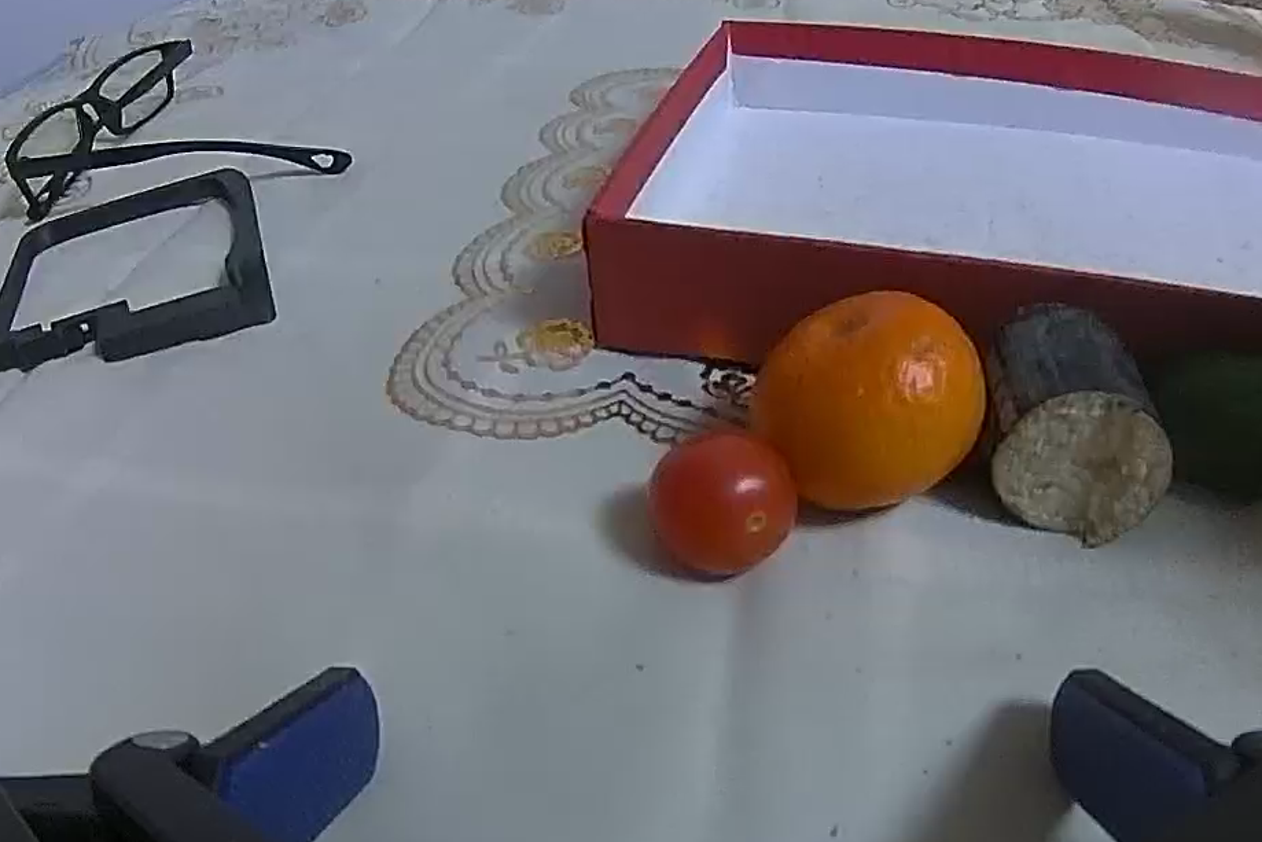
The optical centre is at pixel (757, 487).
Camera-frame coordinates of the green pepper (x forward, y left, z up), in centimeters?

(18.9, -10.1, 0.3)

